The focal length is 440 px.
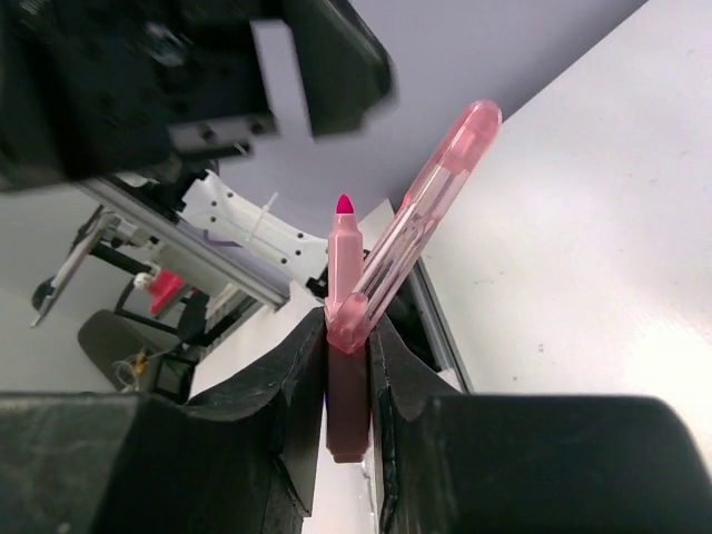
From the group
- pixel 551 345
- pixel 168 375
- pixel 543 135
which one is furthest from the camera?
pixel 168 375

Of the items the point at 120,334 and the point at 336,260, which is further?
the point at 120,334

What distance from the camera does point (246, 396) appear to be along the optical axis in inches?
3.01

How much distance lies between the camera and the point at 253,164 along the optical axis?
28.98 inches

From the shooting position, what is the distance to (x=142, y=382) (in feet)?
7.845

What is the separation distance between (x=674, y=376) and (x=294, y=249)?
1.259ft

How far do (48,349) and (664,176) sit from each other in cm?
292.8

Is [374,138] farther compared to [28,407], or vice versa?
[374,138]

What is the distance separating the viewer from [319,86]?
0.497 feet

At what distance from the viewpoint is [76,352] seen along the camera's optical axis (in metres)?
2.528

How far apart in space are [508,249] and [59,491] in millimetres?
550

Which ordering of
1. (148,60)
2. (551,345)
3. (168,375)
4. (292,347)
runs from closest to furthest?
(292,347) < (148,60) < (551,345) < (168,375)

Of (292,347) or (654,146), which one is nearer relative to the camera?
(292,347)

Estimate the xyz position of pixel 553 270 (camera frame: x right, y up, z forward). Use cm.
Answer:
(20.6, -0.8, 47.9)

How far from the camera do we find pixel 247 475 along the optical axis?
5.7 centimetres

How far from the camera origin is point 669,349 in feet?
1.168

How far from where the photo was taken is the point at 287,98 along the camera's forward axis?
679 millimetres

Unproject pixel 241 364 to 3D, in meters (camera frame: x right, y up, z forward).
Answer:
(-0.241, -0.196, 0.850)

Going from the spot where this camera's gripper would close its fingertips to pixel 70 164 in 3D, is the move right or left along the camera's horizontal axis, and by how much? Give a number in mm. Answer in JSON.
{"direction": "left", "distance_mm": 99}

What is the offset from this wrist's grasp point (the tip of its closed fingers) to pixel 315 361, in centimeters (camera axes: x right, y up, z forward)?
(-0.6, -0.3, -5.0)

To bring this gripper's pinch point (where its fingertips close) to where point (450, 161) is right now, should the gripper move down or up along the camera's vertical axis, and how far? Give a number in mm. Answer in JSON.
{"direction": "up", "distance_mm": 48}

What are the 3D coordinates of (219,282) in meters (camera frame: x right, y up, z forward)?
(-0.380, -0.047, 1.137)

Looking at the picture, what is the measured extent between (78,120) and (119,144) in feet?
0.047

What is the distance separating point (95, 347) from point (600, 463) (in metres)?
3.006

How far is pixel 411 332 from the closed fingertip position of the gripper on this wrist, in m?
0.426

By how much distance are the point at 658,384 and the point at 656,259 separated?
12.2 cm

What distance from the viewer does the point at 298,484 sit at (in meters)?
0.079
